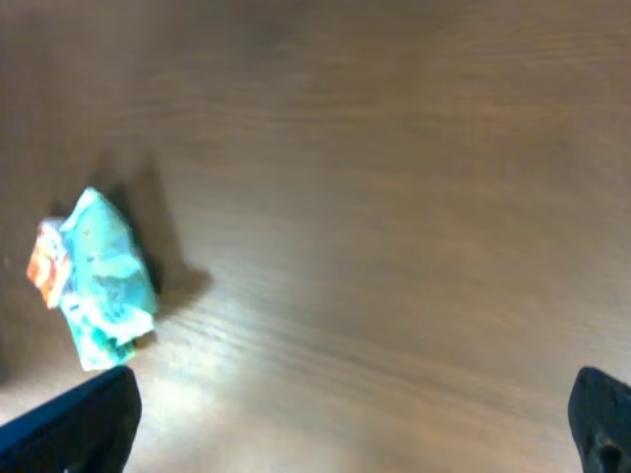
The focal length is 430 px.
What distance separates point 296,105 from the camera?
0.27 m

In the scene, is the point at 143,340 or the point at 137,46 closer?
the point at 137,46

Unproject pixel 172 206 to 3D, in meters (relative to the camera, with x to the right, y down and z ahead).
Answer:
(-0.113, -0.024, 0.349)

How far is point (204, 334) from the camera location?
364 mm

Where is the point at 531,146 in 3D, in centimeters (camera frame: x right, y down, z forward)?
(10.8, -4.5, 20.4)

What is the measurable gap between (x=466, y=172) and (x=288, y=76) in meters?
0.13

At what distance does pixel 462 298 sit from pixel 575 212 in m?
0.08

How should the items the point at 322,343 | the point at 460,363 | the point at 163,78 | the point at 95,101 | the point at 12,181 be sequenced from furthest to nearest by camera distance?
the point at 12,181 → the point at 95,101 → the point at 163,78 → the point at 322,343 → the point at 460,363

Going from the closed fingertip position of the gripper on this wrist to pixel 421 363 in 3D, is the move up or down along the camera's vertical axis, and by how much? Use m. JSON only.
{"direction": "down", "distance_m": 0.045}

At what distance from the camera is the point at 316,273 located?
0.29 m

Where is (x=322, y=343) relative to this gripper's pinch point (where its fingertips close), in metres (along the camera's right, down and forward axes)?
(-0.002, 0.041, 0.206)

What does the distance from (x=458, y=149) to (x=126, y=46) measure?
0.876 feet

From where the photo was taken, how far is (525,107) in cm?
20.1

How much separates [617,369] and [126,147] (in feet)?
1.23

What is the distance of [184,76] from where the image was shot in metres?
0.31

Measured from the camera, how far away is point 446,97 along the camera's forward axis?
22.0cm

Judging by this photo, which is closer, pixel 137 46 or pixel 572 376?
pixel 572 376

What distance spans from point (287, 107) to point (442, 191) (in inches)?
4.44

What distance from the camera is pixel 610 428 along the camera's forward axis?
0.247 ft

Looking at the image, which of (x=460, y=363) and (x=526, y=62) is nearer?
(x=526, y=62)

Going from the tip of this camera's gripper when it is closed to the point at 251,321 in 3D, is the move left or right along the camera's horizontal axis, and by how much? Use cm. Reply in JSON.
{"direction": "left", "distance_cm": 5.5}

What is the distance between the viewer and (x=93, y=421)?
0.08m

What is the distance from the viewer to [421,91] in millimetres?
227

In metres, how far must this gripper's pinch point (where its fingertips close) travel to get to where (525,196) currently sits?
0.16

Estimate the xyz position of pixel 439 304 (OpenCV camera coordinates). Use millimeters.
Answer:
(74, 40, 248)

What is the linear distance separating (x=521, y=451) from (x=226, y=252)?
0.24m

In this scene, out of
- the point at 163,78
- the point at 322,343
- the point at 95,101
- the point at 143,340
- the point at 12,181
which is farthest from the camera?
the point at 12,181
